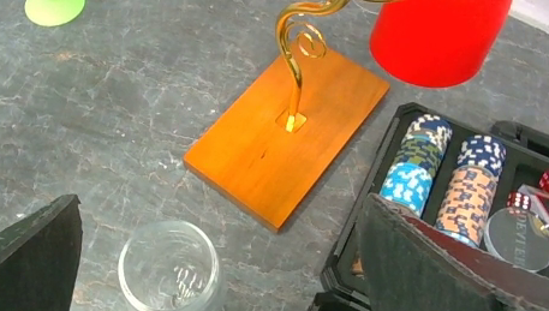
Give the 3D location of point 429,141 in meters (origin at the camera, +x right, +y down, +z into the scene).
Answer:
(0.142, -0.014, 0.496)

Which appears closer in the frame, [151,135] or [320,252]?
[320,252]

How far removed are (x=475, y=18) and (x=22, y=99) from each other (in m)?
0.464

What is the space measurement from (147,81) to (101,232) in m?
0.184

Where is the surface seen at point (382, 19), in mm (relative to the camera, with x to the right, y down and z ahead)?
(75, -96, 372)

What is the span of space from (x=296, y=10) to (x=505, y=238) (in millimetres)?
262

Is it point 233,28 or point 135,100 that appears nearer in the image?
point 135,100

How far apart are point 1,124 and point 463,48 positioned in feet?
1.513

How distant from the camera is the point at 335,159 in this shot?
0.553m

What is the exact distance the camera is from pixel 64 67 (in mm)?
581

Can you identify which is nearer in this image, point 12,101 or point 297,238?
point 297,238

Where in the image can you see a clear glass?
(169, 273)

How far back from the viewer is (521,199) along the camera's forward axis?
1.587 ft

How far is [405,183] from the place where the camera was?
470mm

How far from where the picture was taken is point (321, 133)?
543mm

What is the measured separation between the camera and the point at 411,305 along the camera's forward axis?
0.364 feet

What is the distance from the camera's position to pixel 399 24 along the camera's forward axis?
1.166 ft

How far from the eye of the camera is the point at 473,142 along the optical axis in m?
0.501
